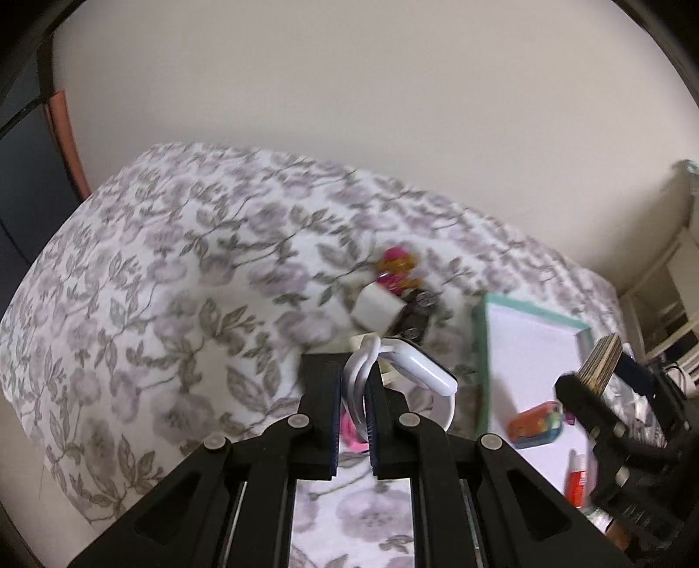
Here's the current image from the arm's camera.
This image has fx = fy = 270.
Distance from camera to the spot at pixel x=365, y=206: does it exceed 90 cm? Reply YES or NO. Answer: NO
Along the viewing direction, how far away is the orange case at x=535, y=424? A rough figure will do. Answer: The depth is 20 cm.
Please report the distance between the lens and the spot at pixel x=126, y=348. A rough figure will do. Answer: Estimated at 23 cm.
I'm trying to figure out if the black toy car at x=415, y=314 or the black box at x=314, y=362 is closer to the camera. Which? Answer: The black box, it seems.
